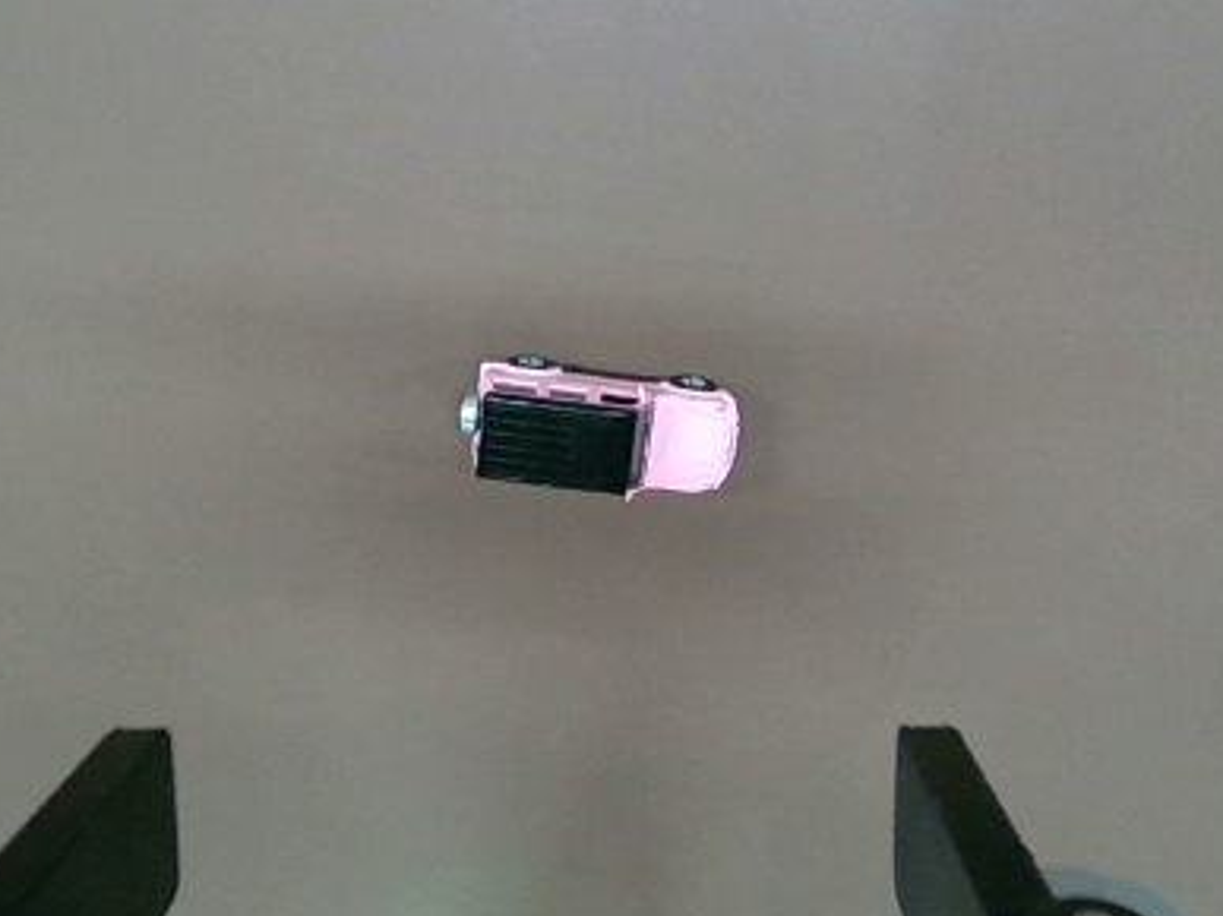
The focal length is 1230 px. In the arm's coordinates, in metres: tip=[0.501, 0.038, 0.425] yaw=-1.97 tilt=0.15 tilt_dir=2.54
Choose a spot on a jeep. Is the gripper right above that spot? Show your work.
Jeep: at (602, 437)
Spot straight below the gripper: (621, 203)
Offset right in the picture ≈ -0.009 m
Offset up in the picture ≈ -0.098 m
Picture right, in the arm's axes = (cos(yaw), sin(yaw)) = (cos(-1.97), sin(-1.97)) = (-0.389, -0.921)
Picture up, in the arm's axes = (-sin(yaw), cos(yaw)) = (0.921, -0.389)
Move = offset right × picture right + offset up × picture up = -0.009 × (-0.389, -0.921) + (-0.098) × (0.921, -0.389) = (-0.087, 0.046) m
New position = tip + move = (0.501, 0.038) + (-0.087, 0.046) = (0.414, 0.084) m
Length of the move = √((-0.087)² + 0.046²) = 0.098 m
Lined up (within 0.02 m)? 0.098 ≥ 0.02, so no
